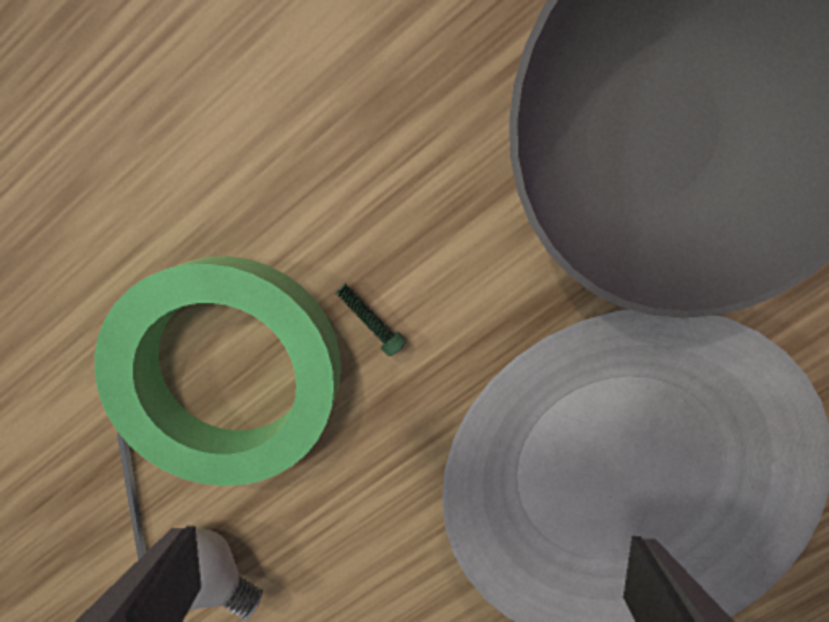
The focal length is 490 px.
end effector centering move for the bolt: Left: 0.8 in and up: 1.0 in
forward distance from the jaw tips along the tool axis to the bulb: 4.4 in
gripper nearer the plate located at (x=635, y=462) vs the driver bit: The plate
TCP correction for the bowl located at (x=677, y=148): Right: 4.7 in and up: 4.2 in
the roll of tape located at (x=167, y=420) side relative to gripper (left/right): Left
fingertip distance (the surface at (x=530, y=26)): 8.4 in
